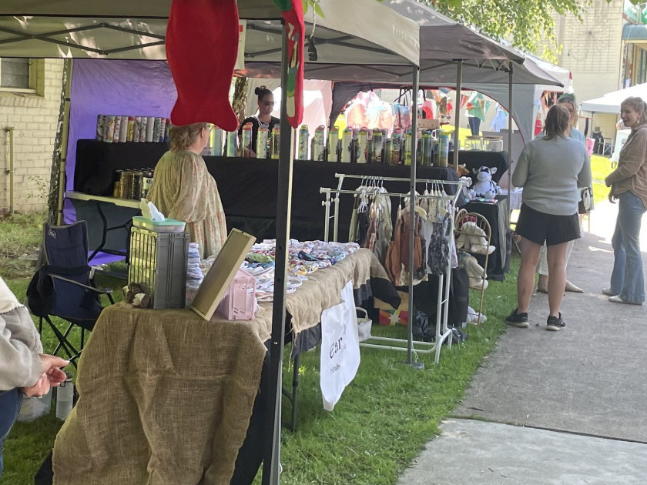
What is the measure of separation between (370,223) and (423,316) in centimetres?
107

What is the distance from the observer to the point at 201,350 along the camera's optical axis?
4741 mm

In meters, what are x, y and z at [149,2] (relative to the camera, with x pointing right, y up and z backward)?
(-0.75, 1.04, -4.59)

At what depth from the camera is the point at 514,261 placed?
1385cm

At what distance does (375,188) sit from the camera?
8194 millimetres

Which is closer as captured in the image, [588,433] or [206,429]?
[206,429]

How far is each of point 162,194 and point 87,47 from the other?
177 cm

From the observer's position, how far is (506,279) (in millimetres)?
12283

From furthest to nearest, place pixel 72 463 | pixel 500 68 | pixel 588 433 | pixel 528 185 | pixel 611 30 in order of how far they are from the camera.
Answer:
pixel 611 30 > pixel 500 68 > pixel 528 185 > pixel 588 433 > pixel 72 463

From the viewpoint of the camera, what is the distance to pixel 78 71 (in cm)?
1108

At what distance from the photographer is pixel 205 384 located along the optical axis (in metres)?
4.78

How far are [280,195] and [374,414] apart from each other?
3206 millimetres

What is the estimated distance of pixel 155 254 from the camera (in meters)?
4.78

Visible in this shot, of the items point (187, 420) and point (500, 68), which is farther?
point (500, 68)

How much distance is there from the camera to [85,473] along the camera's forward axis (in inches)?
189

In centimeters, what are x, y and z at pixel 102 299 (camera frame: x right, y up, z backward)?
(-158, -41, -759)

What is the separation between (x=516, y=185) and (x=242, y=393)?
219 inches

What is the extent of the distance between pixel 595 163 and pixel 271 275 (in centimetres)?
3088

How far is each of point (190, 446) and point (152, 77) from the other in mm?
7466

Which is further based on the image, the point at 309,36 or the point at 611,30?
the point at 611,30

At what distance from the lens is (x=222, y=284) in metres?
4.60

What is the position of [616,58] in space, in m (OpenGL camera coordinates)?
(15.05, 9.54, -56.32)

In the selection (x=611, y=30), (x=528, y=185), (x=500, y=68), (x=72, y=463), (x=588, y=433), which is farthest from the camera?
(x=611, y=30)
